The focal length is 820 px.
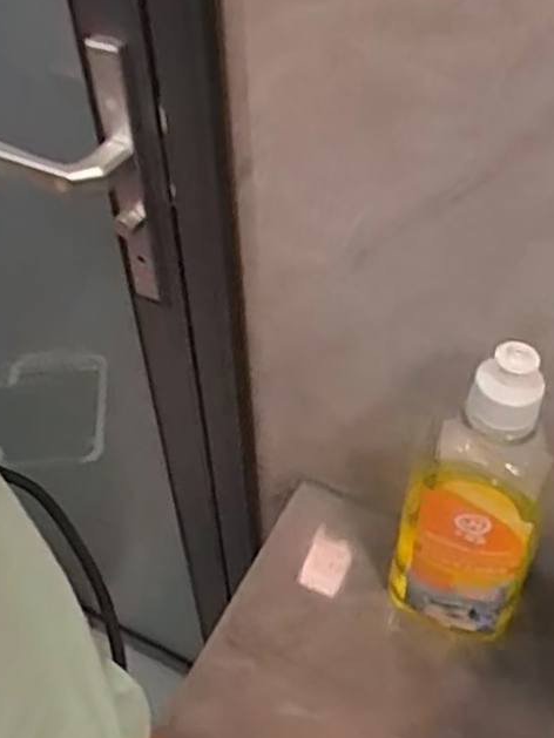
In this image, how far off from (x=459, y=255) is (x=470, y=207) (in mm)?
30

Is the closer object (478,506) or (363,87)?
(363,87)

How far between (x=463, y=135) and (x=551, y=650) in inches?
12.43

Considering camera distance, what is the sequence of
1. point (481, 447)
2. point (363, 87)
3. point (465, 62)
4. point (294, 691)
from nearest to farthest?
point (465, 62), point (363, 87), point (481, 447), point (294, 691)

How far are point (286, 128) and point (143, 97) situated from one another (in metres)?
0.175

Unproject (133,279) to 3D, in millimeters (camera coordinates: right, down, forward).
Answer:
(-109, -68, 621)

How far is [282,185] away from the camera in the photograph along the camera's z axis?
0.397 m

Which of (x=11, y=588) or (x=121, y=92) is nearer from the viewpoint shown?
(x=11, y=588)

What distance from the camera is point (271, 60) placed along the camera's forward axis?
13.70 inches

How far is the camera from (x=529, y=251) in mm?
364

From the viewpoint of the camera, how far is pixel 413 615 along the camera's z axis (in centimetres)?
49.8

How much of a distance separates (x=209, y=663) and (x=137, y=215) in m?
0.295

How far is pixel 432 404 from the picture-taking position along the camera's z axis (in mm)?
456

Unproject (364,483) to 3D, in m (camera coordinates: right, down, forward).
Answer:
(0.059, 0.077, 0.550)

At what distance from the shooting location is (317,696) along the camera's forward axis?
0.469 m

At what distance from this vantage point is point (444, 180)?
0.345 meters

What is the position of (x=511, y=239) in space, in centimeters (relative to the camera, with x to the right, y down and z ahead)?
(10.2, -5.6, 36.1)

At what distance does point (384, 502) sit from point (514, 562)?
0.140m

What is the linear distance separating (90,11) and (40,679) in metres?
0.378

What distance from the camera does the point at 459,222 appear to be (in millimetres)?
363

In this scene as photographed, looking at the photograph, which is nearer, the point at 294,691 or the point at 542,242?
the point at 542,242

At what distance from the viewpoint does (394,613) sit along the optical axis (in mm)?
500

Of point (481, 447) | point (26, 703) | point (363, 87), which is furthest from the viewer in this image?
point (481, 447)
